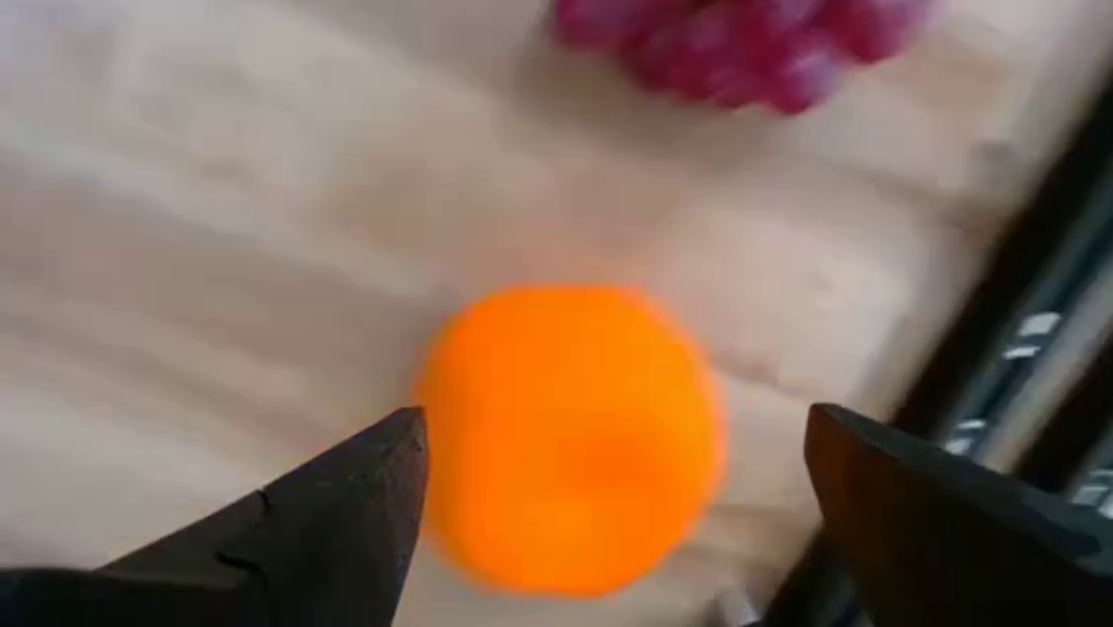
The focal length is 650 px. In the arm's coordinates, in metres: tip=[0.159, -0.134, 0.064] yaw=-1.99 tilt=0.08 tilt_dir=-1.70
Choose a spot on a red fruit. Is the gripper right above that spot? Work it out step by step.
Red fruit: at (876, 10)
Spot straight below the gripper: (595, 323)
Error right in the image ≈ 0.055 m
Error up in the image ≈ 0.070 m
Image right, in the arm's axes = (cos(yaw), sin(yaw)) = (cos(-1.99), sin(-1.99)) = (-0.407, -0.913)
Image up, in the arm's axes = (-sin(yaw), cos(yaw)) = (0.913, -0.407)
Move = error right * image right + error up * image up = 0.055 * (-0.407, -0.913) + 0.070 * (0.913, -0.407) = (0.042, -0.079) m
Goal = tip + move = (0.159, -0.134) + (0.042, -0.079) = (0.201, -0.213) m
Length of the move = sqrt(0.042^2 + (-0.079)^2) = 0.089 m
Lined up (within 0.02 m)? 0.089 >= 0.02, so no
